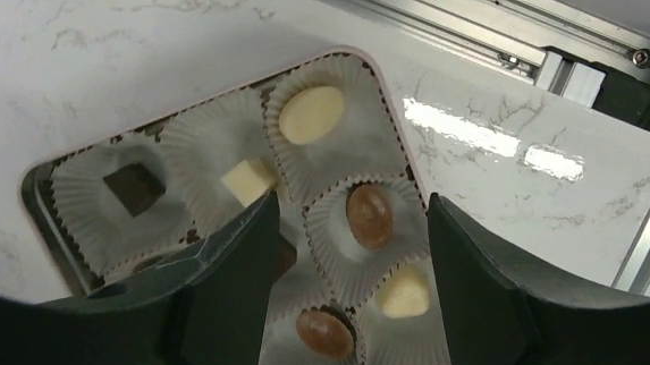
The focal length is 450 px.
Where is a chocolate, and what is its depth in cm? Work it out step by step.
Location: (136, 188)
Edges: (121, 168), (151, 206)
Apparent span = √((151 − 121)² + (206 − 168)²) = 48 px
Actual span ≈ 2.6 cm
Distance = focal length × actual span ÷ apparent span = 450 × 2.6 ÷ 48 = 24.4 cm
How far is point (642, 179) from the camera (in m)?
0.26
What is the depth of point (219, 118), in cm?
23.6
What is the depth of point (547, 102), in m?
0.26
